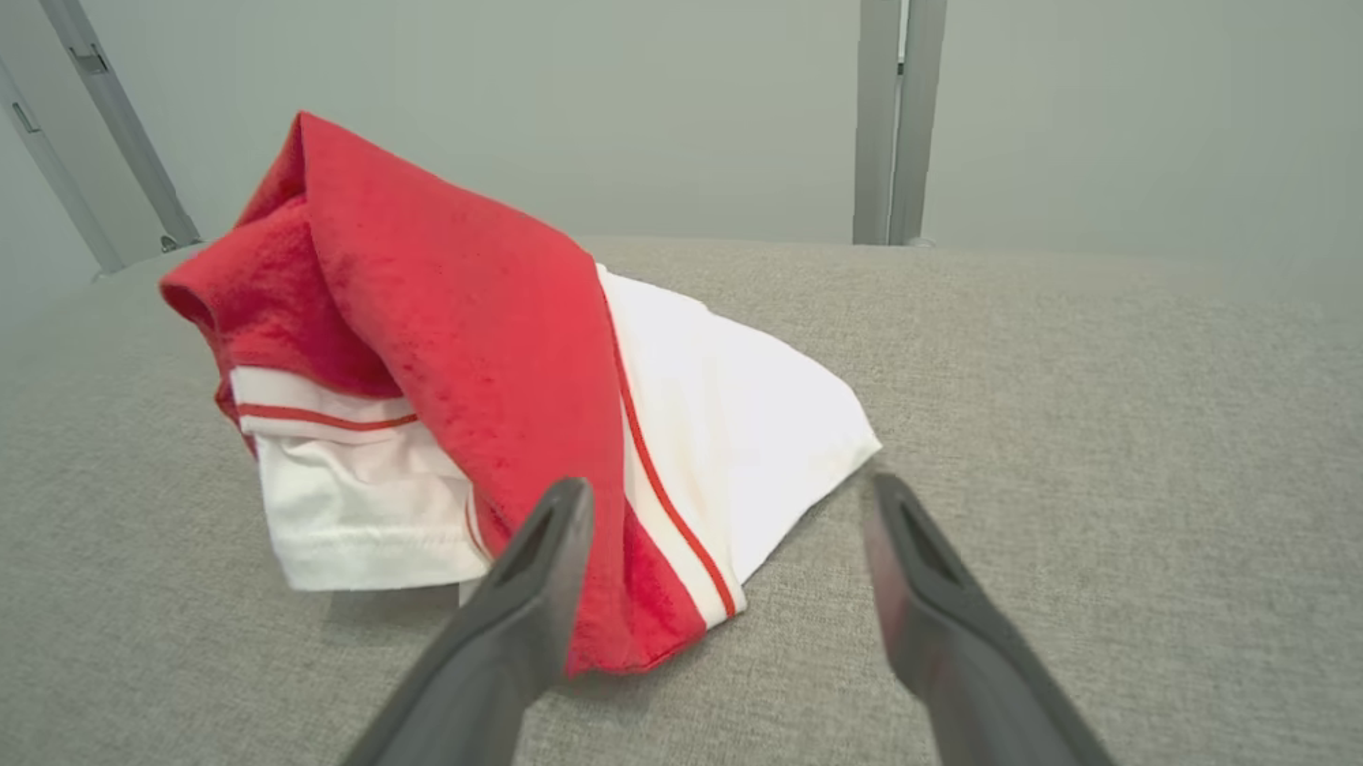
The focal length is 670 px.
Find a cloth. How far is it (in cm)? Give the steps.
Pixel: (454, 371)
Edges: (163, 278), (751, 570)
Size in pixels = sqrt((751 - 163)**2 + (570 - 278)**2) = 657 px
True size ~ 18.7 cm
Distance = focal length * true size / size in pixels = 670 * 18.7 / 657 = 19.1 cm
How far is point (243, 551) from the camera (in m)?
0.24
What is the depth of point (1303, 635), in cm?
17.7
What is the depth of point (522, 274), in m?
0.22
